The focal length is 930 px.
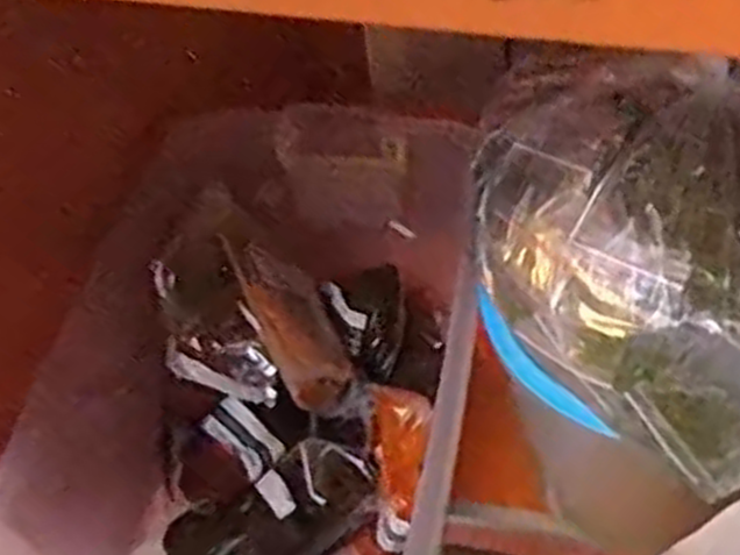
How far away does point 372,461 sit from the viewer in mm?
727

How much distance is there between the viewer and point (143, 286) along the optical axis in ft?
2.509

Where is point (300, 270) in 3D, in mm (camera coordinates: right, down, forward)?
(-60, -8, 863)

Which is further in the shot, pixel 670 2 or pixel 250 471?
pixel 250 471

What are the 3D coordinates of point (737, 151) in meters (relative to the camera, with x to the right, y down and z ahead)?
(0.207, -0.071, 0.499)

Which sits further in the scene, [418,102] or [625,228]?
[418,102]

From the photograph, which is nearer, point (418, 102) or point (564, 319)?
point (564, 319)

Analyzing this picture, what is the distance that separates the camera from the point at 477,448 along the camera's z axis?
855mm

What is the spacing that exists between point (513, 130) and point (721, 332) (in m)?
0.175

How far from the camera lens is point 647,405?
1.667 feet

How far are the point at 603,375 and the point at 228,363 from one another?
0.385 meters

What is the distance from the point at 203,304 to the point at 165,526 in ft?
0.589

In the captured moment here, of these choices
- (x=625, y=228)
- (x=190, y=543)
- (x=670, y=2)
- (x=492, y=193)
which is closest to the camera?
(x=670, y=2)

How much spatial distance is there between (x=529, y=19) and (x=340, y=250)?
0.658m

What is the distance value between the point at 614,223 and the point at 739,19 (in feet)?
0.992

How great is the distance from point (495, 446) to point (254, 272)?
263mm

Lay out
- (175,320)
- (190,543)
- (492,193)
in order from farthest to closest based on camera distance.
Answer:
(175,320)
(190,543)
(492,193)

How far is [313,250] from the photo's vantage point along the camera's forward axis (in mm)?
858

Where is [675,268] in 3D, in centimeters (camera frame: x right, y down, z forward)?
(16.2, -0.5, 47.6)

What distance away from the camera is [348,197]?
841 mm

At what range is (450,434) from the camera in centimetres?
60.9

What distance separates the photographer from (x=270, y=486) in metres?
0.722

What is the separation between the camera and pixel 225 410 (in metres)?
0.790
